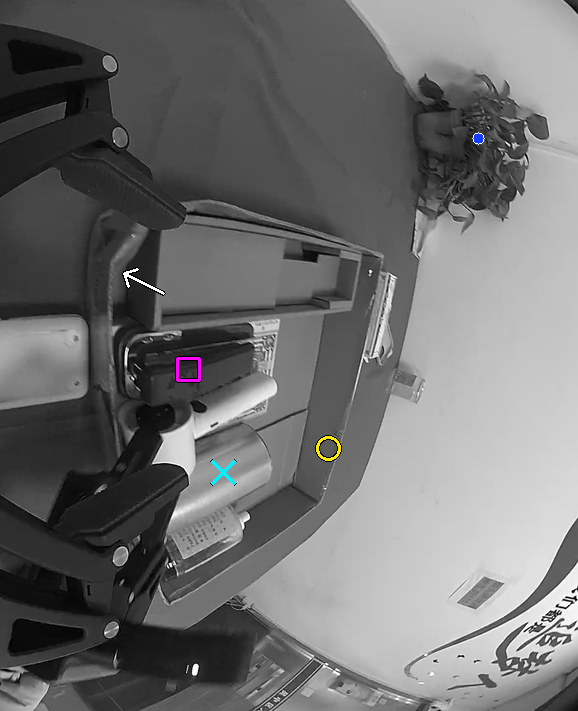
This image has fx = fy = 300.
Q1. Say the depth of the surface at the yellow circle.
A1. Approximately 51.0 cm.

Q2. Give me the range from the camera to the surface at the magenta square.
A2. Approximately 23.3 cm.

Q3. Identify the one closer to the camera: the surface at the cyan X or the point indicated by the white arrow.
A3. The point indicated by the white arrow.

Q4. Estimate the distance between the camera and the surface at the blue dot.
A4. Approximately 45.1 cm.

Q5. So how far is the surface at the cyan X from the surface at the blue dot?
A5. Approximately 81.6 cm.

